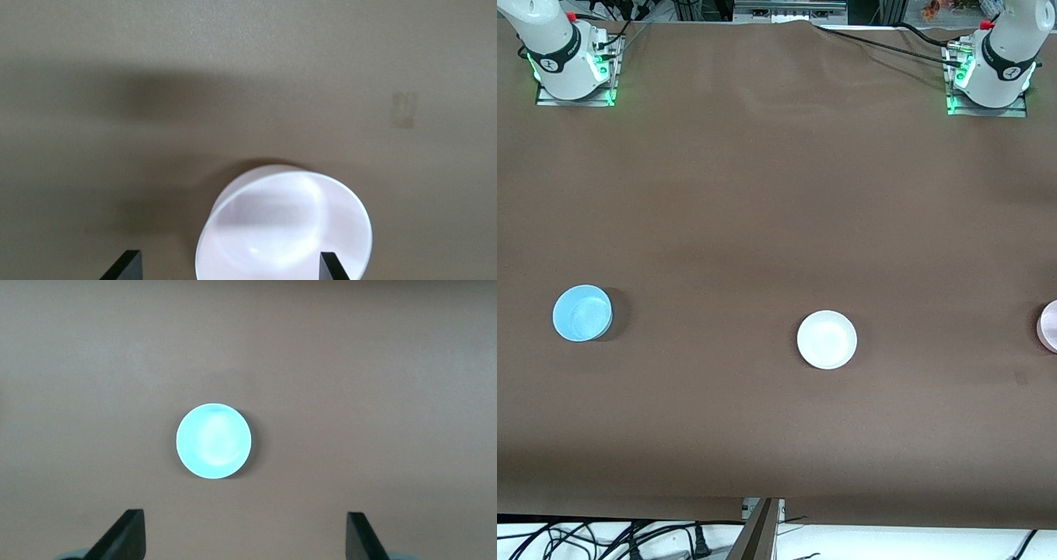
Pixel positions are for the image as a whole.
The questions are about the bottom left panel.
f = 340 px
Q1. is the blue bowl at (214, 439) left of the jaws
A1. Yes

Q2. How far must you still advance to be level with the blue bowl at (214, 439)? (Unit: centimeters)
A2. 41.7 centimeters from the fingertips.

